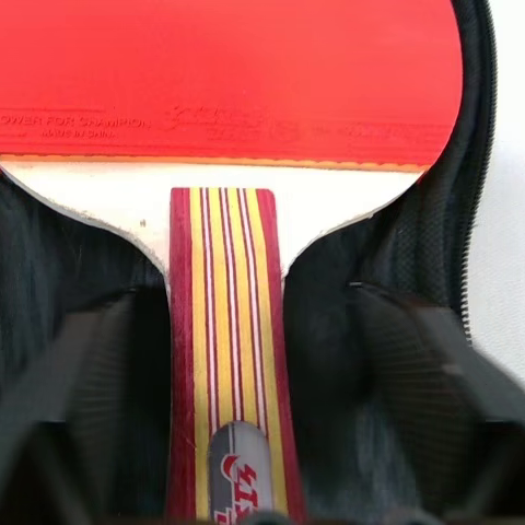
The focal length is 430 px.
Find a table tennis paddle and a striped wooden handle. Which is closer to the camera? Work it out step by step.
Table tennis paddle: at (206, 77), depth ≈ 11.9 cm
Striped wooden handle: at (223, 329), depth ≈ 9.2 cm
Comparison: 9.2 < 11.9
Closer to the camera: striped wooden handle
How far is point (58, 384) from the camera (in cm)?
6.6
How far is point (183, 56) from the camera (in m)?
0.119
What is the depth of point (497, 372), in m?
0.070
